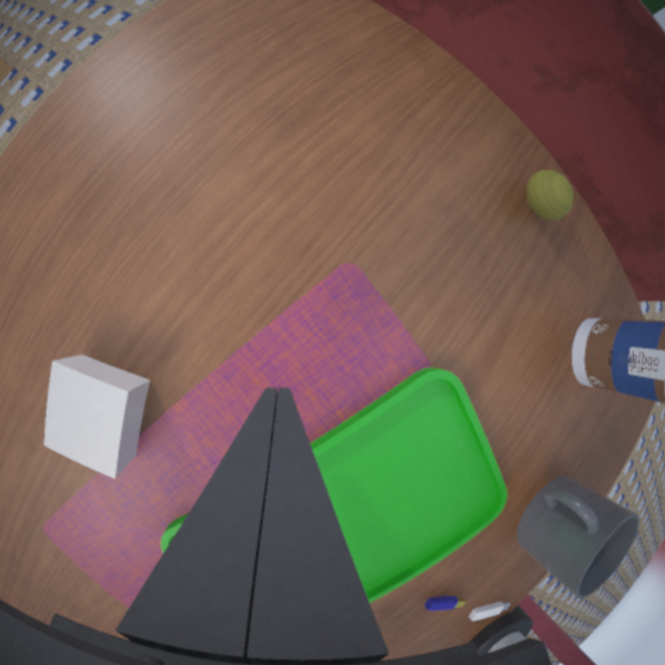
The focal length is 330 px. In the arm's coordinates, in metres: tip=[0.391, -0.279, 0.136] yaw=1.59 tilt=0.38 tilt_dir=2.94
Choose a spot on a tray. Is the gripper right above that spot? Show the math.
Tray: pixel (407, 480)
Spot straight below the gripper: (276, 377)
Offset right in the picture ≈ 0.089 m
Offset up in the picture ≈ -0.074 m
Picture right, in the arm's axes = (cos(yaw), sin(yaw)) = (cos(1.59), sin(1.59)) = (-0.019, 1.000)
Picture up, in the arm's axes = (-sin(yaw), cos(yaw)) = (-1.000, -0.019)
Move = offset right × picture right + offset up × picture up = 0.089 × (-0.019, 1.000) + (-0.074) × (-1.000, -0.019) = (0.072, 0.090) m
Target = tip + move = (0.391, -0.279) + (0.072, 0.090) = (0.463, -0.189) m
Length of the move = √(0.072² + 0.090²) = 0.115 m
Lined up (within 0.02 m)? 0.115 ≥ 0.02, so no
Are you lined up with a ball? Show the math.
Ball: pixel (549, 194)
Spot straight below the gripper: (276, 377)
Offset right in the picture ≈ 0.190 m
Offset up in the picture ≈ 0.129 m
Picture right, in the arm's axes = (cos(yaw), sin(yaw)) = (cos(1.59), sin(1.59)) = (-0.019, 1.000)
Picture up, in the arm's axes = (-sin(yaw), cos(yaw)) = (-1.000, -0.019)
Move = offset right × picture right + offset up × picture up = 0.190 × (-0.019, 1.000) + 0.129 × (-1.000, -0.019) = (-0.133, 0.188) m
Target = tip + move = (0.391, -0.279) + (-0.133, 0.188) = (0.258, -0.091) m
Length of the move = √((-0.133)² + 0.188²) = 0.230 m
Lined up (within 0.02 m)? 0.230 ≥ 0.02, so no
